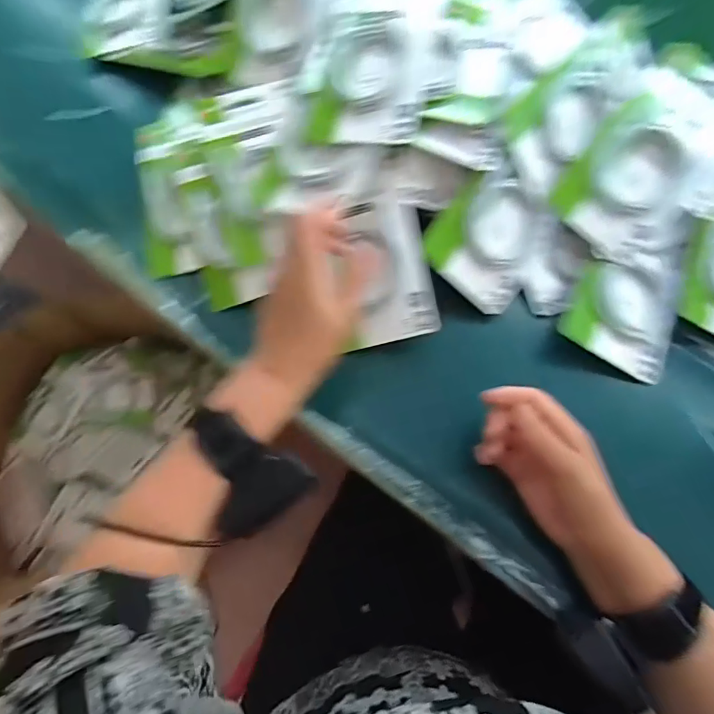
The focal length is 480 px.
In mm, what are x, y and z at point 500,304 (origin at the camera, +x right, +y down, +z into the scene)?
(139, -50, 463)

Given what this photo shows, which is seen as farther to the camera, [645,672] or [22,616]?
[645,672]

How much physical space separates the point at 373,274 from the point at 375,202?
7.1cm

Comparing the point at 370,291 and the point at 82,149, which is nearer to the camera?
the point at 370,291

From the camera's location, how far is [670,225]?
44.6 centimetres

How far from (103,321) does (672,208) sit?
2.871 ft

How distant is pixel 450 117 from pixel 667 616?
0.419 metres

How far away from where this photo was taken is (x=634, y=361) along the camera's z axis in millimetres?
445

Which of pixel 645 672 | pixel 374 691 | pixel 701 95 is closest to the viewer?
pixel 645 672

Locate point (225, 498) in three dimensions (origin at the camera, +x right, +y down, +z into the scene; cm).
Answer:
(-9.3, 10.1, 34.1)

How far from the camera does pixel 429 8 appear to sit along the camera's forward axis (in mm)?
443

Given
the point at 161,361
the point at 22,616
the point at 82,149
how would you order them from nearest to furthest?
1. the point at 22,616
2. the point at 161,361
3. the point at 82,149

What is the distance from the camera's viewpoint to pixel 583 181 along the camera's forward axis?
1.504 ft

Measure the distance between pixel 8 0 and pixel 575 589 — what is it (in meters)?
1.363

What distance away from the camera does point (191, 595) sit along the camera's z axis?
31.7 cm

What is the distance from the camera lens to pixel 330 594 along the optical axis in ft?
1.878

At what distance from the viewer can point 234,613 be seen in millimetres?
773

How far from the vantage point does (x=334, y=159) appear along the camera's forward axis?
0.435 metres

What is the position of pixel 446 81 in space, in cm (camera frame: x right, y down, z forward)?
(8.0, -24.5, 42.8)

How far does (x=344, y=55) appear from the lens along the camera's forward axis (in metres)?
0.450

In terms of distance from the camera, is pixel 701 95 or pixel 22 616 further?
pixel 701 95

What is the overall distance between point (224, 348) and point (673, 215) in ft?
1.423

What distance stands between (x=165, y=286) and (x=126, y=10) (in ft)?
1.307
